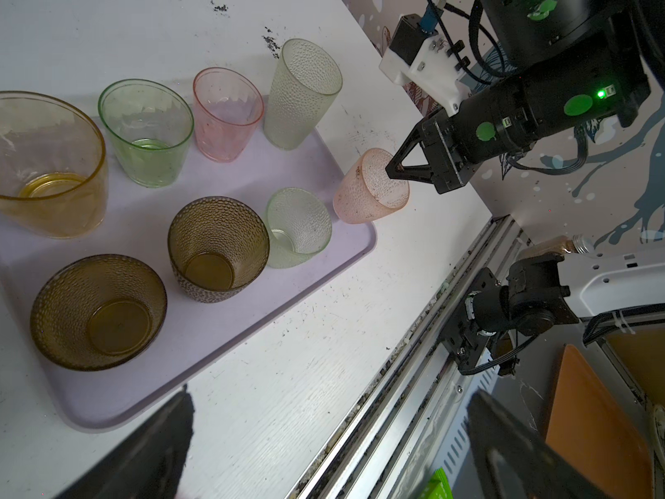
In the wrist camera image, the vertical offset of the pink dimpled tumbler at (213, 85) from the gripper's pointing line is 9.4 cm up.
Measured against the claw, the tray at (99, 399) lies left.
To line up with the pink dimpled tumbler at (213, 85), the gripper must shift left.
The approach depth from the fingertips to the tray at (99, 399) is about 9.3 cm.
The approach depth from the fingertips to the pink dimpled tumbler at (213, 85) is about 30.1 cm.
